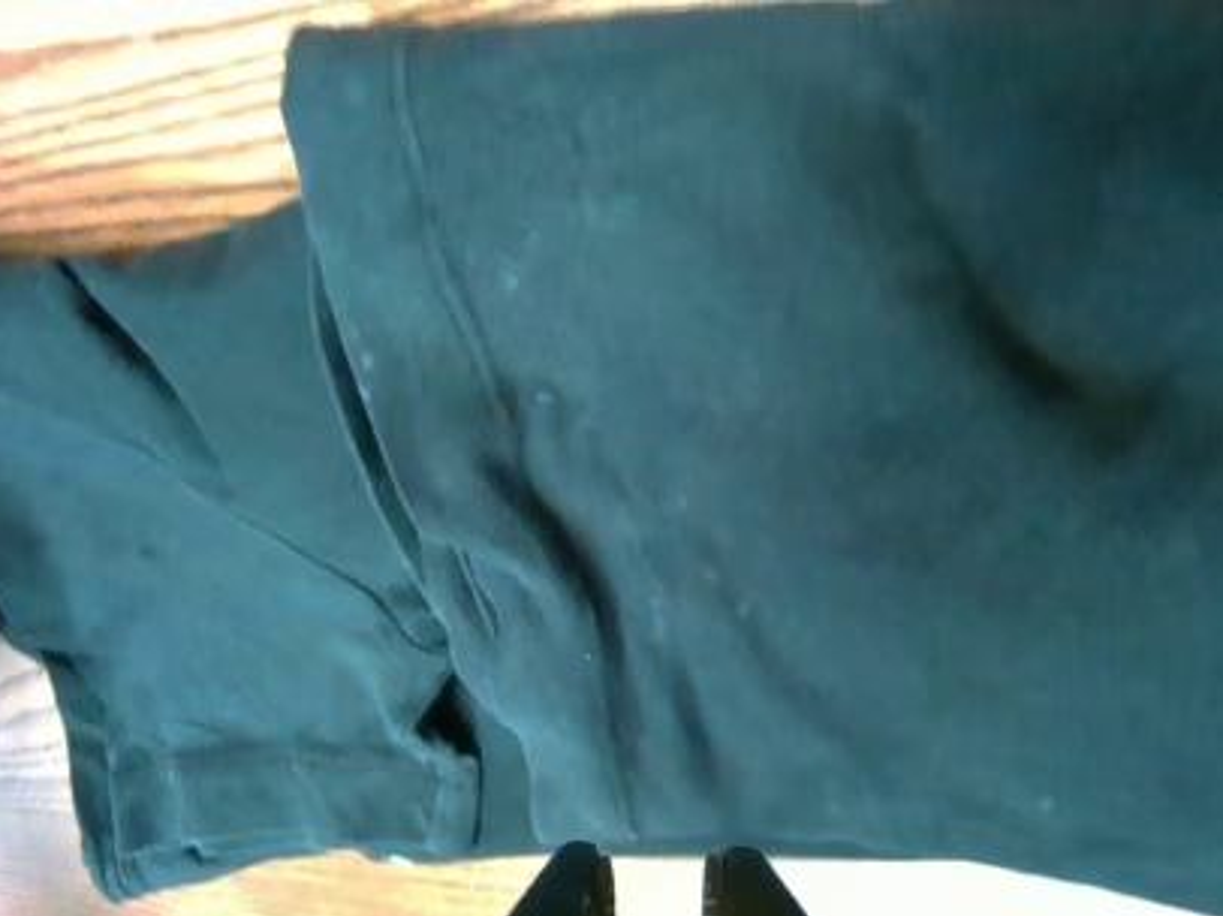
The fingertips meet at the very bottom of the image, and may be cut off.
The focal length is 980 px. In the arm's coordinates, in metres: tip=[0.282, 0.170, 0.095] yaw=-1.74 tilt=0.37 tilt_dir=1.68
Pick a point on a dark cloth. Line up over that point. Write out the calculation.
Dark cloth: at (838, 447)
Spot straight below the gripper: (829, 517)
Error right in the picture ≈ 0.000 m
Error up in the picture ≈ 0.012 m
Picture right, in the arm's axes = (cos(yaw), sin(yaw)) = (cos(-1.74), sin(-1.74)) = (-0.168, -0.986)
Picture up, in the arm's axes = (-sin(yaw), cos(yaw)) = (0.986, -0.168)
Move = error right × picture right + error up × picture up = 0.000 × (-0.168, -0.986) + 0.012 × (0.986, -0.168) = (0.012, -0.002) m
Target = tip + move = (0.282, 0.170) + (0.012, -0.002) = (0.294, 0.168) m
Length of the move = √(0.012² + (-0.002)²) = 0.012 m
Lined up to begin with (within 0.02 m)? 0.012 < 0.02, so yes
